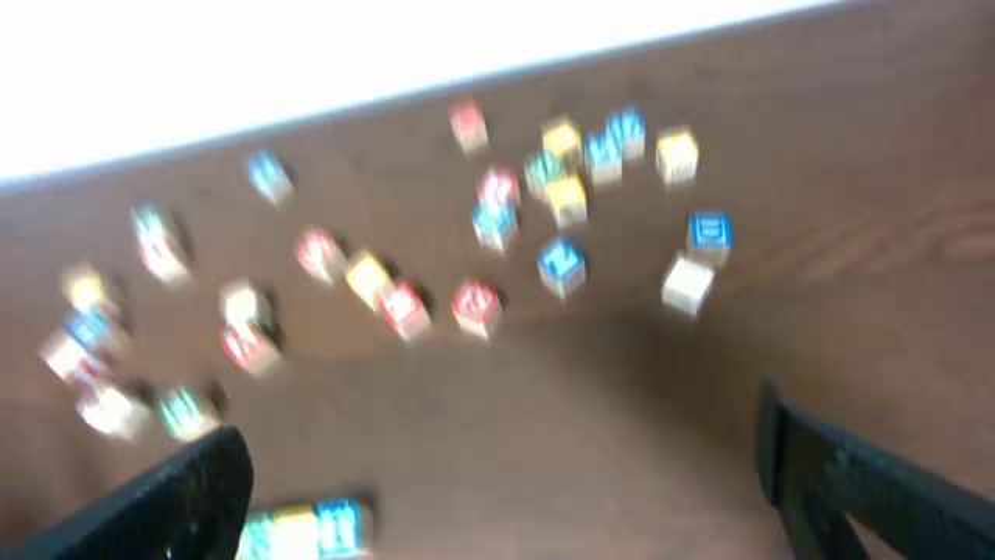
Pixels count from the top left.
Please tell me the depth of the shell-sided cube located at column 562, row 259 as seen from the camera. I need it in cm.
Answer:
43.4 cm
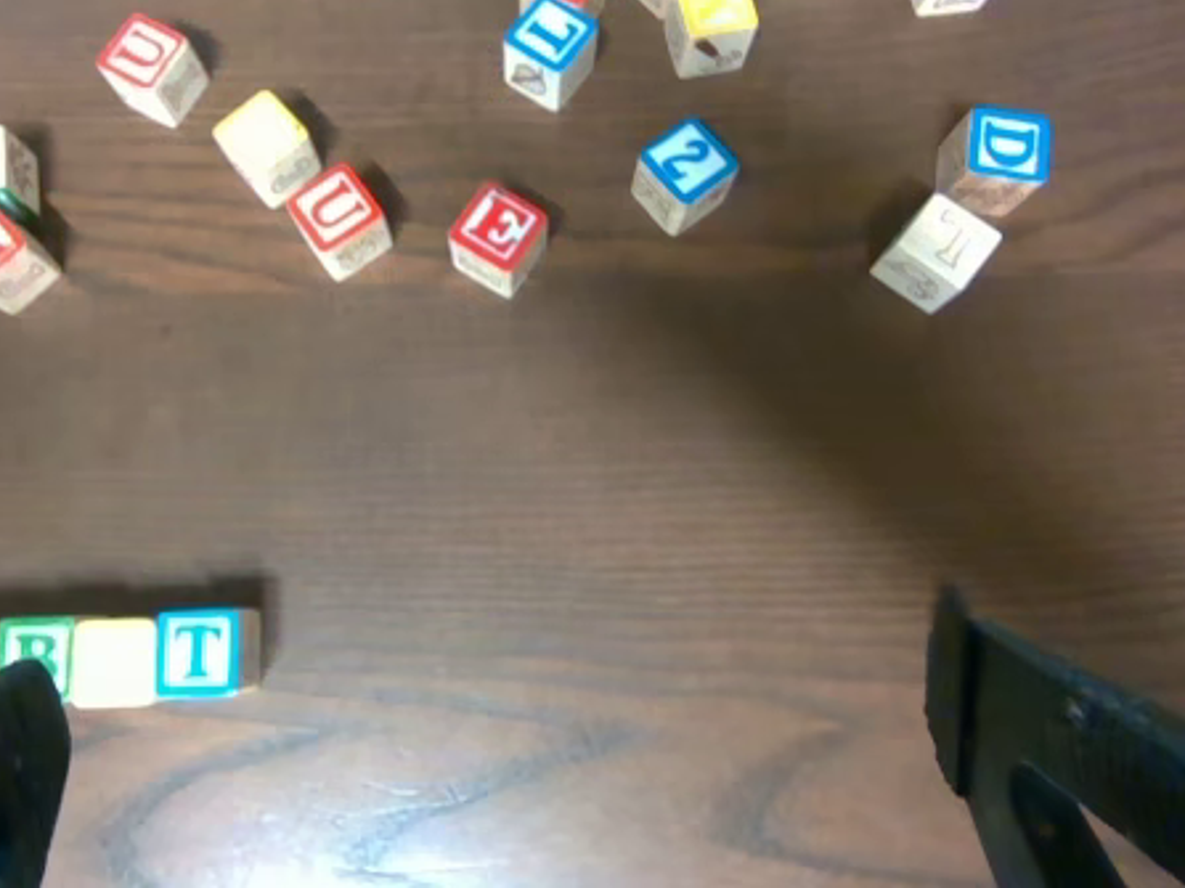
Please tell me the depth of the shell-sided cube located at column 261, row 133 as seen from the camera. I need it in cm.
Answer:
35.6 cm
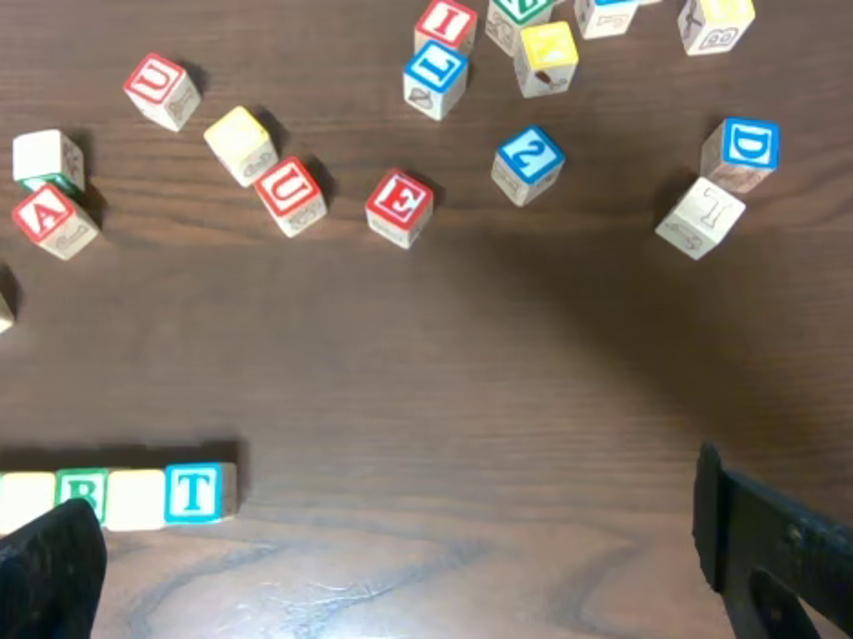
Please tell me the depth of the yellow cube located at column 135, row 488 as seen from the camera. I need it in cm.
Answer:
30.9 cm
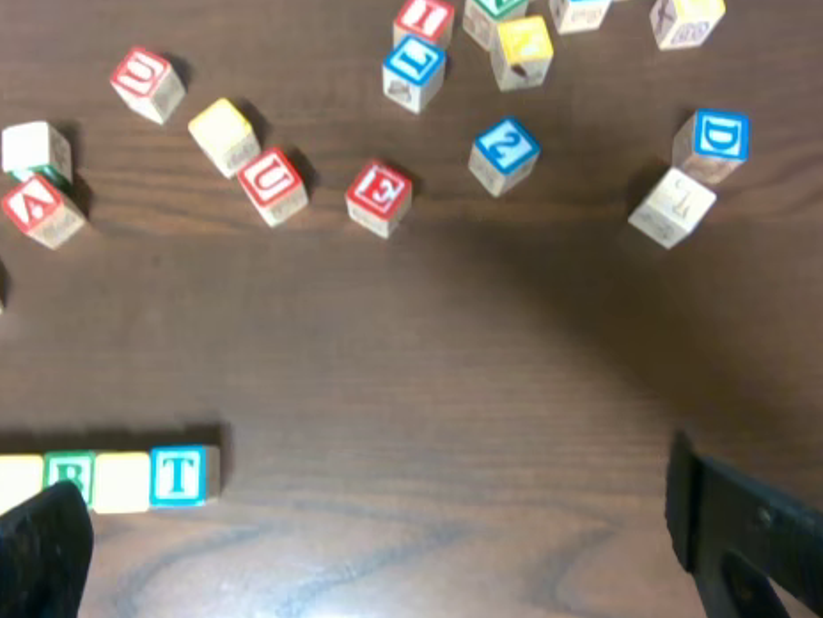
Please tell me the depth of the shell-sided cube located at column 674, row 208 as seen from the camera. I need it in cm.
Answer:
33.2 cm
